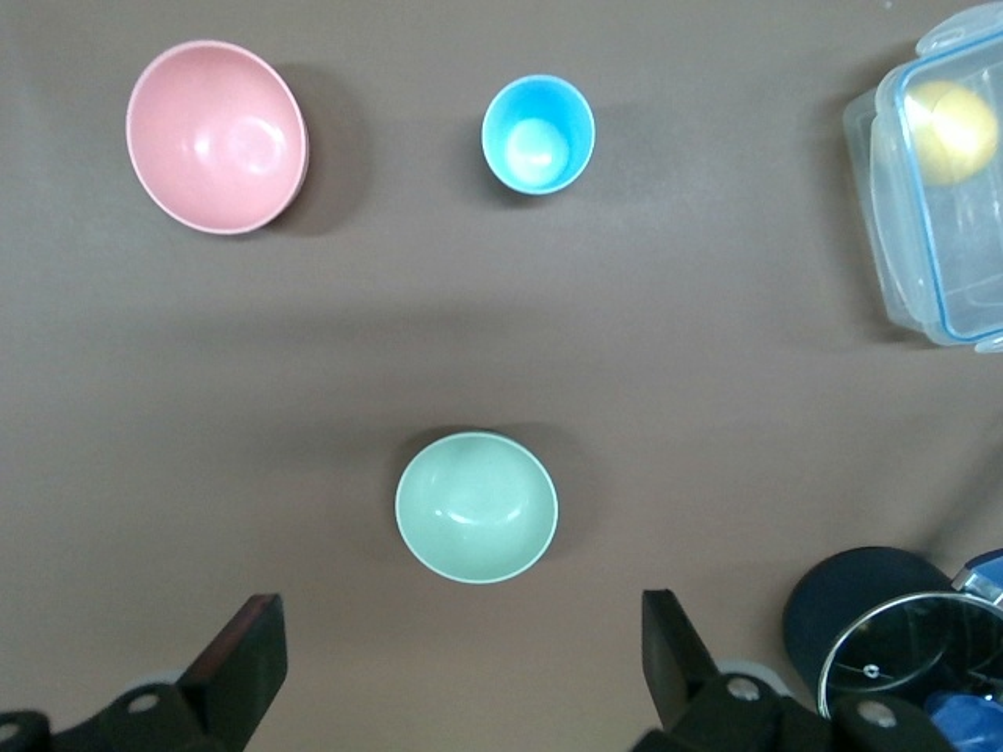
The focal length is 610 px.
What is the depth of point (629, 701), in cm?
59.6
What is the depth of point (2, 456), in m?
0.567
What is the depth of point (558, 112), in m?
0.452
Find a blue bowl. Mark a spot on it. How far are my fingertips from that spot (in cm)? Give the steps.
Where the fingertips would meet: at (465, 599), depth: about 16.4 cm
Blue bowl: at (538, 132), depth: about 47.5 cm
Forward = object depth - fingertip depth = 47.5 - 16.4 = 31.1 cm
Right of the fingertips: about 3.7 cm
Down from the fingertips: about -25.3 cm
Straight-line distance = sqrt(forward^2 + right^2 + down^2) = sqrt(31.1^2 + 3.7^2 + (-25.3)^2) = 40.3 cm
